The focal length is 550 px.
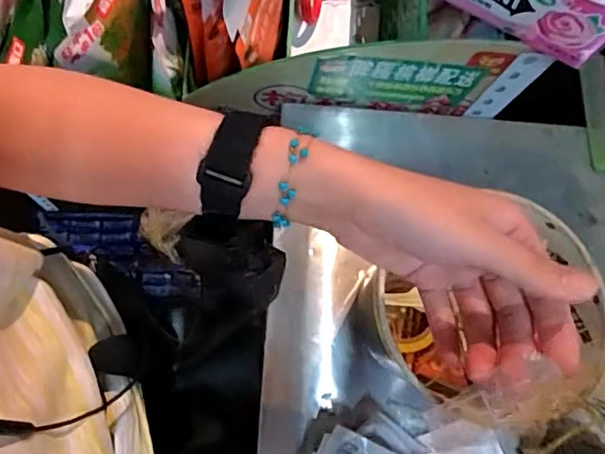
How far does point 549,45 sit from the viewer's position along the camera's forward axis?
0.41m

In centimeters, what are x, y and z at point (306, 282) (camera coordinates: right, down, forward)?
(0.1, 4.9, 49.7)

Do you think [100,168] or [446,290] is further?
[446,290]

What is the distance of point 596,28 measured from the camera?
37.5 cm

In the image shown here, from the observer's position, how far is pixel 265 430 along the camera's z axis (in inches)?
18.44

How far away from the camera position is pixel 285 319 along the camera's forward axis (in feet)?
1.57

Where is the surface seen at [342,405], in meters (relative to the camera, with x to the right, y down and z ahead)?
(0.030, 0.149, 0.472)

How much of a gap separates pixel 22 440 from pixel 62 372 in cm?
5.2

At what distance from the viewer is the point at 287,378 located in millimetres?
468

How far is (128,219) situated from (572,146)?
2.054ft

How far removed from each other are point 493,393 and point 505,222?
79mm

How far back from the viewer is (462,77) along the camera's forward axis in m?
0.48

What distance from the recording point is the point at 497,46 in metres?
0.43

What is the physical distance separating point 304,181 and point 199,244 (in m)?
0.07

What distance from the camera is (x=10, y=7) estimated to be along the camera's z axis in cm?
57.4

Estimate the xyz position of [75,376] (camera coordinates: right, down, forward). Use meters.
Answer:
(-0.133, 0.086, 0.308)

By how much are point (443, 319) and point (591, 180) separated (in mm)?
317

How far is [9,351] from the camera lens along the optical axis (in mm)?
285

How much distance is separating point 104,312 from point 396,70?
1.009ft
